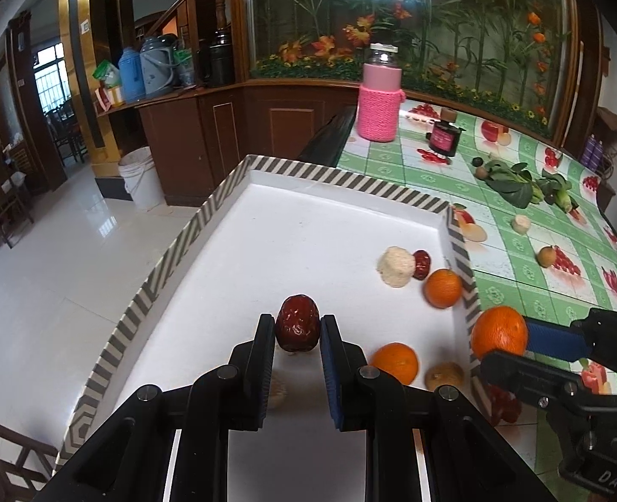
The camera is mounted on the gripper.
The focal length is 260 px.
<question>How far into the scene is the dried red date near (x=296, y=322), counting from the camera? Use metres. Tell me briefly.</question>
<answer>I'd estimate 0.113 metres.</answer>
<question>Less than 0.6 metres between the lens and the point at (x=114, y=296)? Yes or no?</question>
<answer>no</answer>
<question>Along the camera's viewing axis, how much farther is the white tray near (x=299, y=170) than the point at (x=279, y=423)? Use metres. Tell me briefly.</question>
<answer>About 0.136 metres further away.</answer>
<question>Find how much deeper the point at (x=111, y=217) is than the point at (x=409, y=463) in this image. Use metres. Tell me briefly.</question>
<answer>My estimate is 1.479 metres.</answer>
<question>Which one is closer up, the point at (x=311, y=308) or the point at (x=94, y=281)? Tell me briefly.</question>
<answer>The point at (x=311, y=308) is closer.</answer>
<question>What is the Euclidean distance between the dried red date near (x=296, y=322) and the white tray near (x=299, y=170)? Use metres. Tell me briefly.</question>
<answer>Around 0.190 metres.</answer>
<question>In this picture, how far from the camera is the point at (x=259, y=44)? Use metres. Tell me briefly.</question>
<answer>Close to 1.041 metres.</answer>
